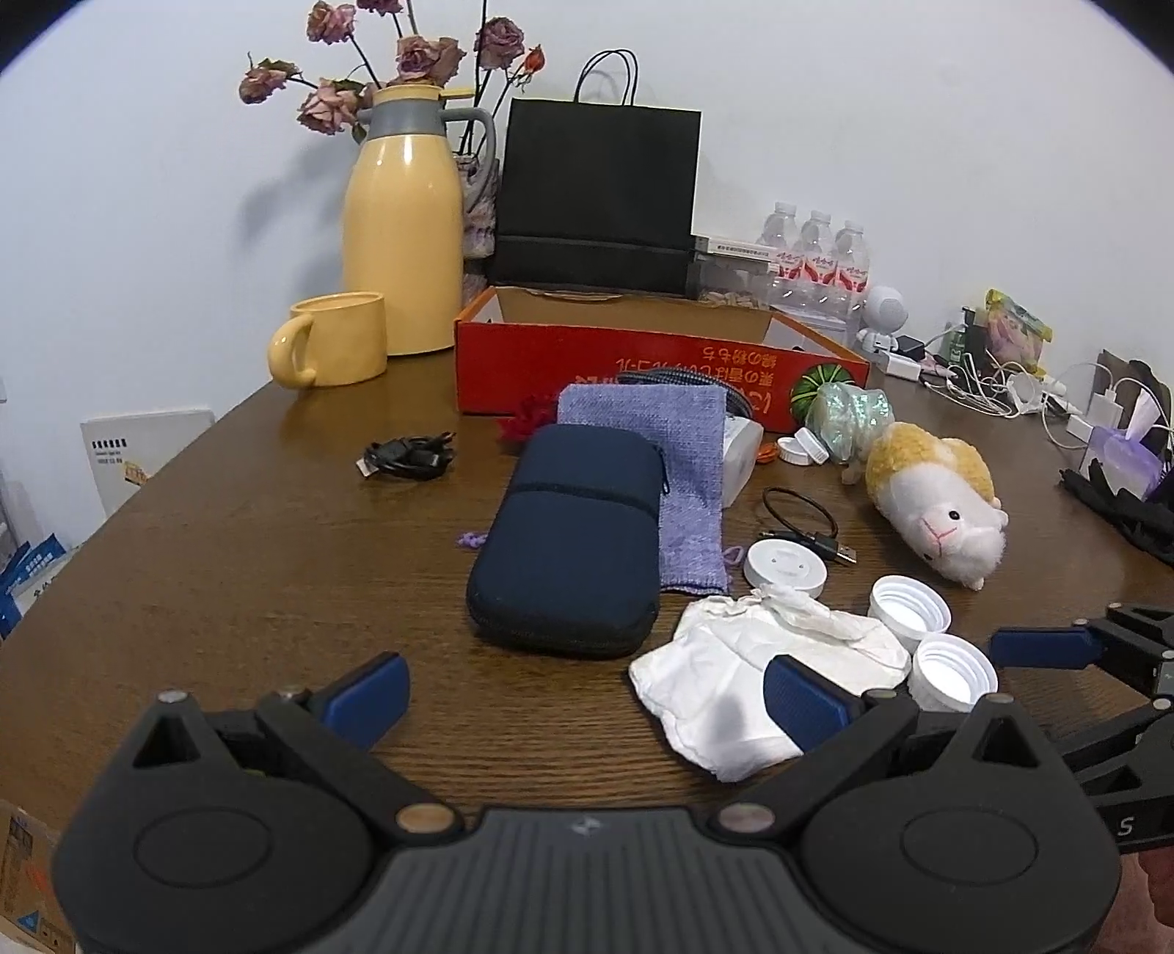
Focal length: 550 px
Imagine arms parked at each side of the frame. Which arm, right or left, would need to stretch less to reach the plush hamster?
right
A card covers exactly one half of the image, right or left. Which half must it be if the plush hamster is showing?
left
